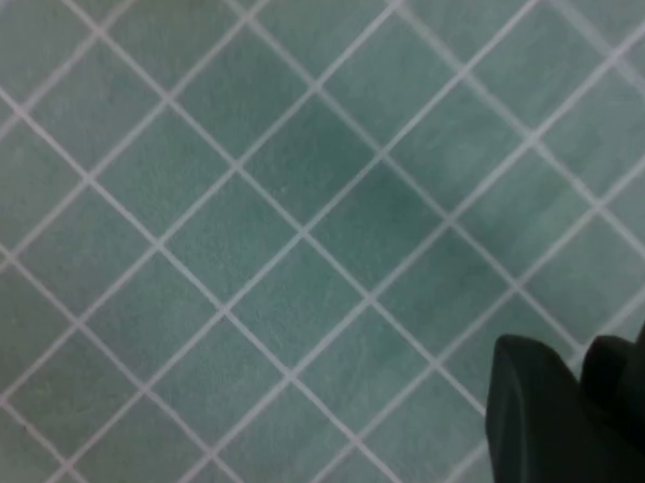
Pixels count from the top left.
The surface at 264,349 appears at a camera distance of 27.4 cm.
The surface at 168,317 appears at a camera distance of 27.5 cm.
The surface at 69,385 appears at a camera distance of 27.6 cm.
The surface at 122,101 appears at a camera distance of 27.6 cm.
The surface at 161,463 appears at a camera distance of 27.6 cm.
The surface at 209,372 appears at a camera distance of 27.5 cm.
